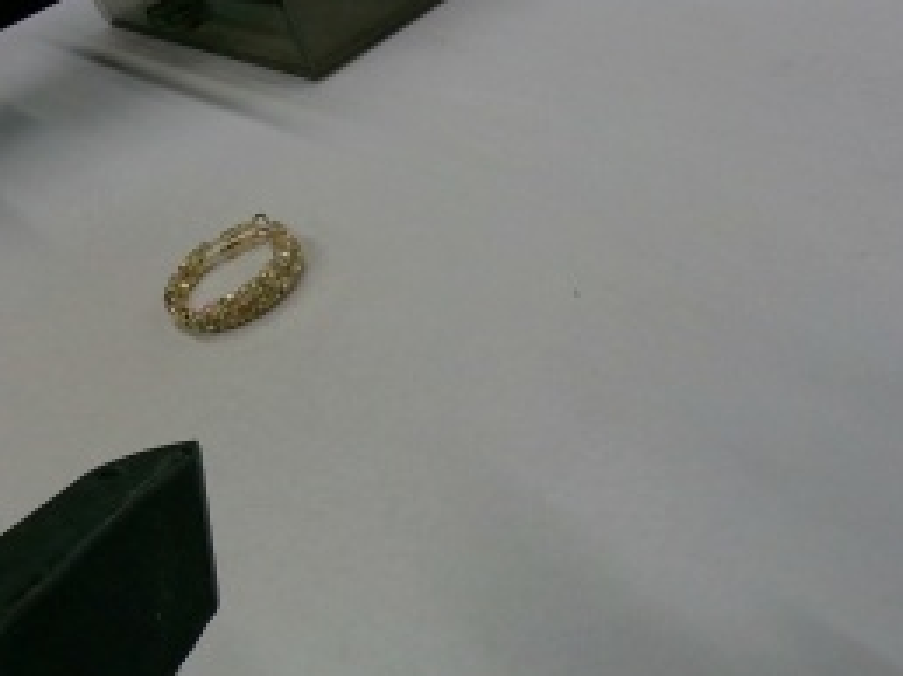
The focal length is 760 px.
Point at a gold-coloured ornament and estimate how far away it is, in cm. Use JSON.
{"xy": [260, 229], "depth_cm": 24.8}
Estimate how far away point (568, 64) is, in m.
0.286
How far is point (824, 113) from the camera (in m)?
0.226
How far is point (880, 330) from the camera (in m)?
0.166
